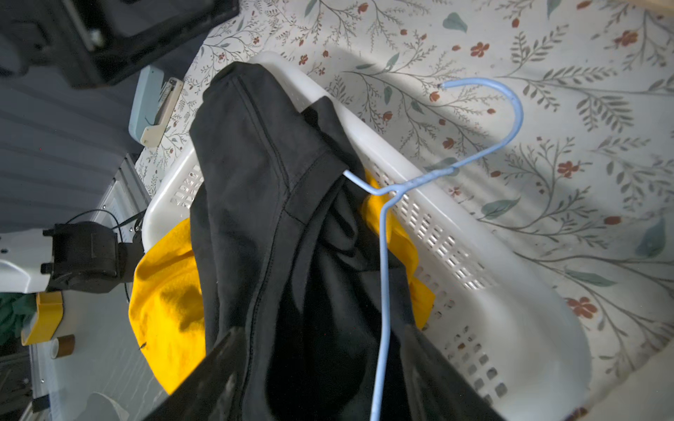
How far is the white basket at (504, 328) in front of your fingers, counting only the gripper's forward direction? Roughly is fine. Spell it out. four centimetres
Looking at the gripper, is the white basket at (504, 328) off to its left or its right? right
